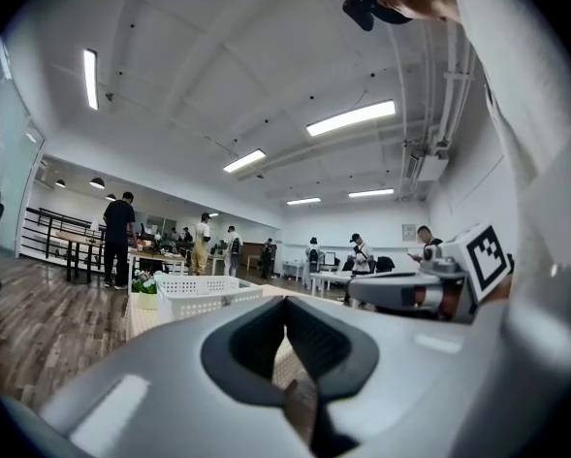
**Question:** Who's farther from the camera here, the point at [301, 196] or the point at [233, 180]?
**Answer:** The point at [301, 196] is farther.

**Question:** I'd like the distance from the camera to the point at [327, 203].
**Answer:** The camera is 5.32 m from the point at [327, 203].

**Question:** Depth estimate for the point at [341, 165], please.
**Answer:** The camera is 3.52 m from the point at [341, 165].

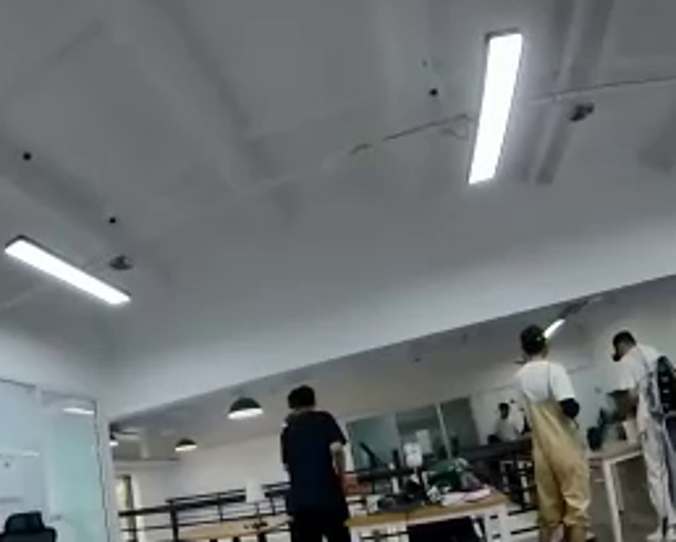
**Question:** Who's farther from the camera here, the point at [189, 401] or the point at [48, 454]?
**Answer:** The point at [189, 401] is farther.

**Question:** I'd like the distance from the camera to the point at [501, 281].
**Answer:** The camera is 3.85 m from the point at [501, 281].

**Question:** Depth estimate for the point at [216, 61], please.
**Answer:** The camera is 2.53 m from the point at [216, 61].

